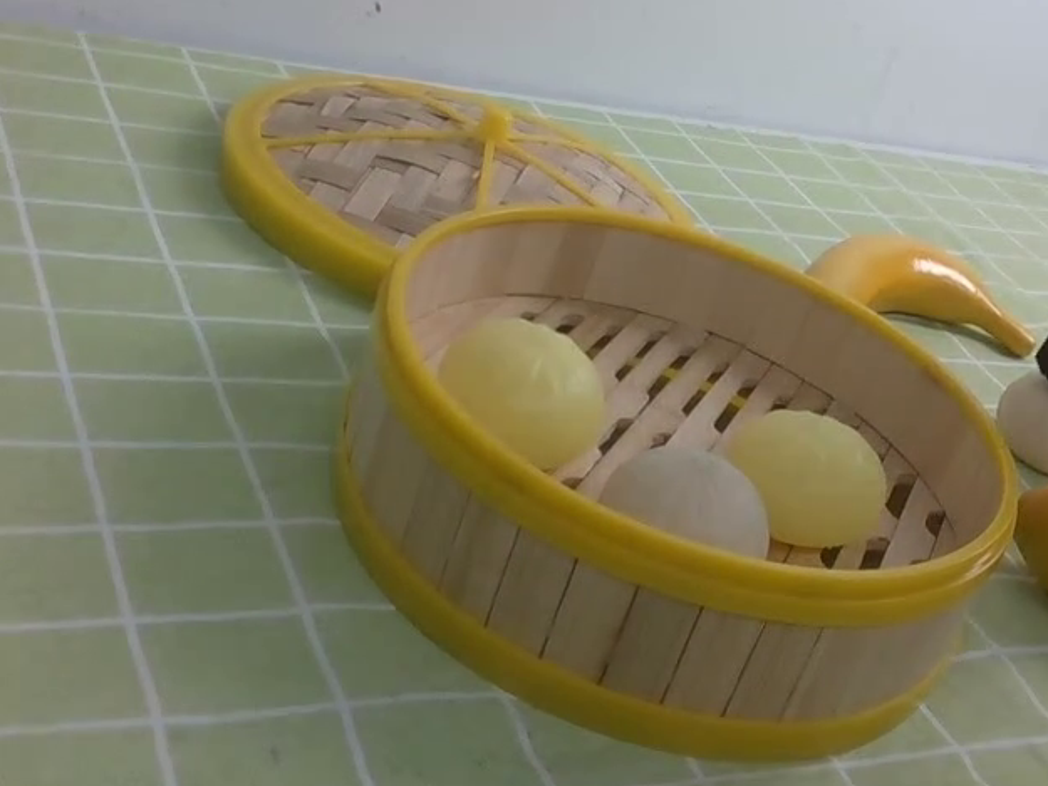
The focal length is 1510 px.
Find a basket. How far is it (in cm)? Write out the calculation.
Location: (718, 654)
Endpoints: (364, 366), (962, 609)
Apparent size = √((962 - 364)² + (609 - 366)²) = 645 px
Physical size ≈ 19.3 cm
Distance = focal length × physical size / apparent size = 1510 × 19.3 / 645 = 45.2 cm
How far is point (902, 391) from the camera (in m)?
0.565
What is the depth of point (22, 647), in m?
0.388
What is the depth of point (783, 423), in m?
0.489
